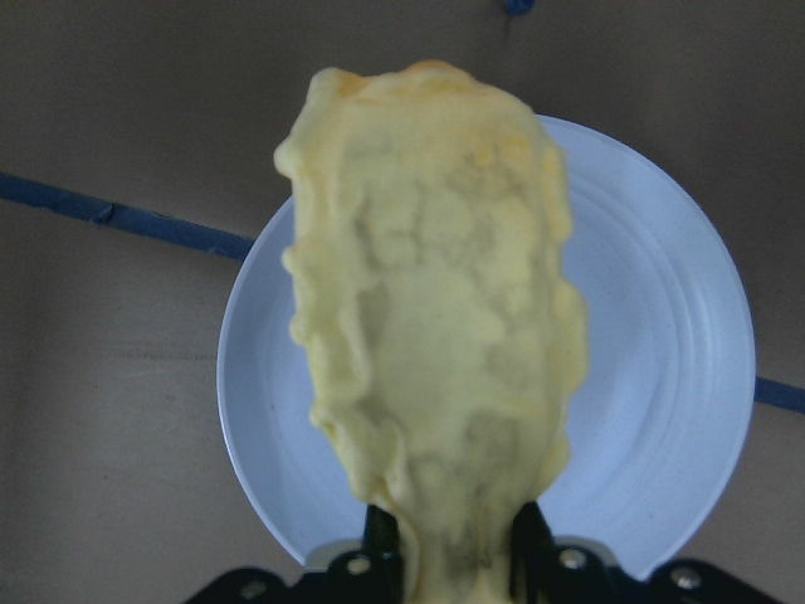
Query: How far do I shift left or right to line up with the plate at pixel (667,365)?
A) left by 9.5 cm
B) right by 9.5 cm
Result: B
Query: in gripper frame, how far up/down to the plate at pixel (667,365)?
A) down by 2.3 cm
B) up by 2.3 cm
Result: B
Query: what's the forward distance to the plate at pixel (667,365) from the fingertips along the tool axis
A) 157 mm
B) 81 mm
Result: B
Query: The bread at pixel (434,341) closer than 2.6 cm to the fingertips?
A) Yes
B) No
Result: B
